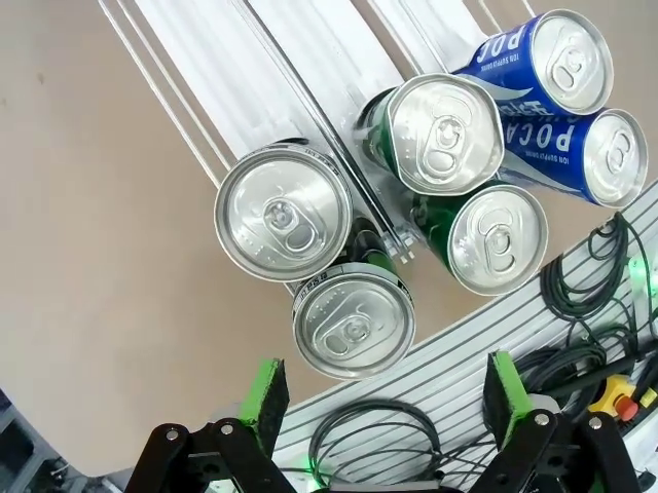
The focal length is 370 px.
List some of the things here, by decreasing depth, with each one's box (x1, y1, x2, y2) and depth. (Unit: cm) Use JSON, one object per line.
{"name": "red emergency stop button", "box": [615, 395, 638, 422], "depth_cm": 45.3}
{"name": "green soda can", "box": [292, 218, 415, 380], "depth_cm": 15.7}
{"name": "green soda can", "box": [411, 181, 548, 296], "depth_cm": 15.3}
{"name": "blue soda can", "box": [499, 109, 648, 208], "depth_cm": 14.2}
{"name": "green soda can", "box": [354, 74, 504, 196], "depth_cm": 13.8}
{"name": "blue soda can", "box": [456, 9, 614, 116], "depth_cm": 12.8}

